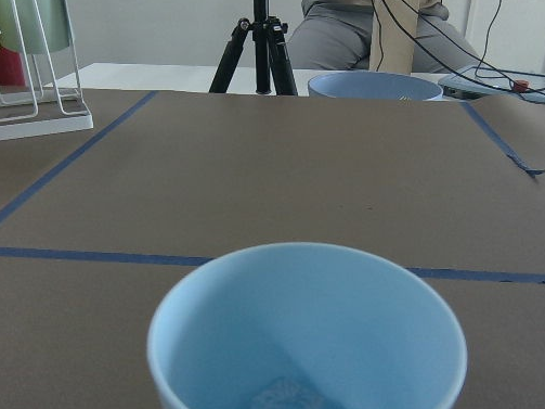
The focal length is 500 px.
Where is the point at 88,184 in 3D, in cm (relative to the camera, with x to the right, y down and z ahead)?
(-14.6, -1.5, 40.8)

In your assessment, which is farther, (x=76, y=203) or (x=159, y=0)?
(x=159, y=0)

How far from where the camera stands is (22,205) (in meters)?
0.376

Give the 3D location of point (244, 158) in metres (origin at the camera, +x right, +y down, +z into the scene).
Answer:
(-0.025, -0.041, 0.461)

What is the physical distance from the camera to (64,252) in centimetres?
31.8

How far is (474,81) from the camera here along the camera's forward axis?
102.0 cm

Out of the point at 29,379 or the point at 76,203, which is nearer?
the point at 29,379

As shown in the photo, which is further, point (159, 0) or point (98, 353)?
point (159, 0)

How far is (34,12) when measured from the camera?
0.507m

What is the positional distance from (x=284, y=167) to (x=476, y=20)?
231.5cm

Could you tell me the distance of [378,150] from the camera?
48.2 cm

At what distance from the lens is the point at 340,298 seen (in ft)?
0.502

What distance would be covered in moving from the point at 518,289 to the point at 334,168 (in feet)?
0.648

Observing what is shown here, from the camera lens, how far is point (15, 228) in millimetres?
345

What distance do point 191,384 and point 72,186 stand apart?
302 mm

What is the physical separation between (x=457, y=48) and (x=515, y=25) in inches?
47.78

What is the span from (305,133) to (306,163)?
0.079 meters

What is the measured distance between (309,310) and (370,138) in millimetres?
381

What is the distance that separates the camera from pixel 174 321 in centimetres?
13.6

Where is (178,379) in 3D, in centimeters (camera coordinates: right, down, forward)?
(-2.5, 4.7, 13.7)

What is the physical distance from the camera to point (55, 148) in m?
0.483

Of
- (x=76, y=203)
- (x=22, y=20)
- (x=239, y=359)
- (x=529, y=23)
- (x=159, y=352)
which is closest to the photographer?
(x=159, y=352)

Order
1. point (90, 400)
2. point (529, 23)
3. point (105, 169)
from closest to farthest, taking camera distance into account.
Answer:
1. point (90, 400)
2. point (105, 169)
3. point (529, 23)
